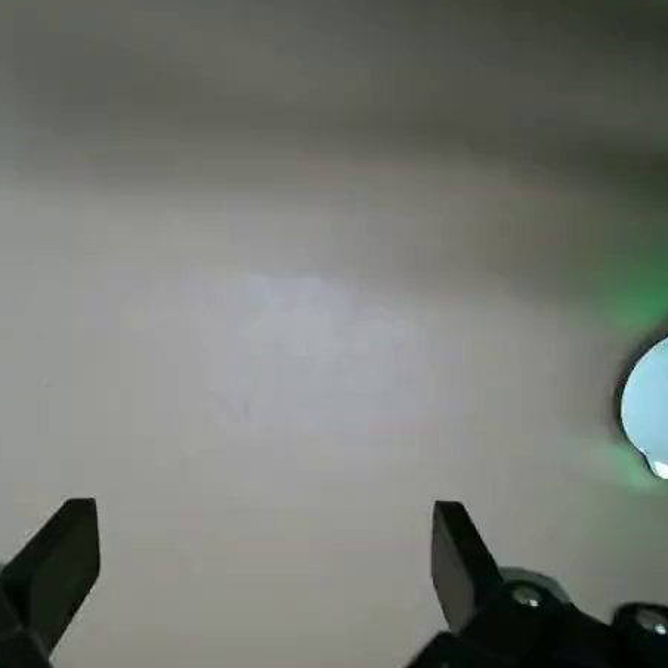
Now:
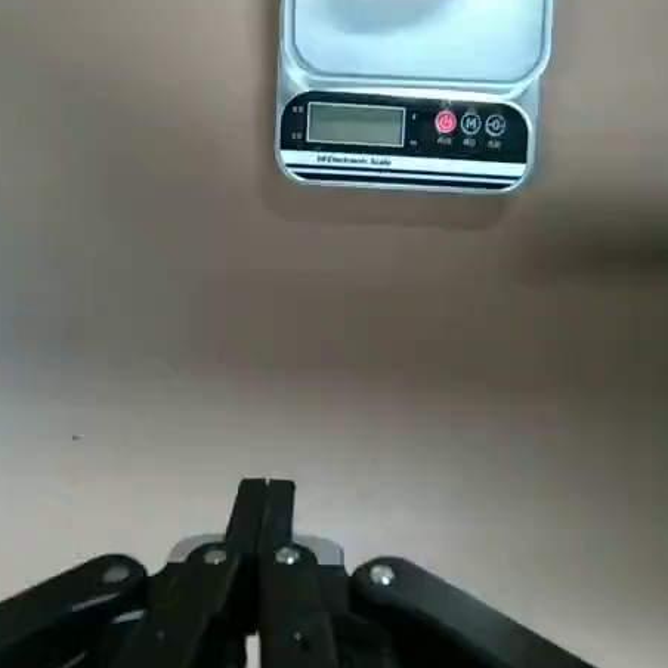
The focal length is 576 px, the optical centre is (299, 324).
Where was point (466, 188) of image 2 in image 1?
out of view
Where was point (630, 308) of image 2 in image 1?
out of view
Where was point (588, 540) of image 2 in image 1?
[379, 128]
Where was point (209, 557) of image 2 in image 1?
on the gripper
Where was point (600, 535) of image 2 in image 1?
[388, 126]
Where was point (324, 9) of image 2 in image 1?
out of view
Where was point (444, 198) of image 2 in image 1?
out of view
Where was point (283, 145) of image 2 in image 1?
out of view
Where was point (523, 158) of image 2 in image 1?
out of view
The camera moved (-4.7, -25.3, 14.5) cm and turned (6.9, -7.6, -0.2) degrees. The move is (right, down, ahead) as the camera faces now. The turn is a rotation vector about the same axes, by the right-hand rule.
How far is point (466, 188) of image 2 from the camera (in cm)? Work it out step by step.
In image 1: out of view, so can't triangulate
Depth by eye ≈ 32.8 cm
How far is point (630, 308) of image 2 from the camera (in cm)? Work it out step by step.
In image 1: out of view, so can't triangulate
Depth by eye ≈ 35.9 cm
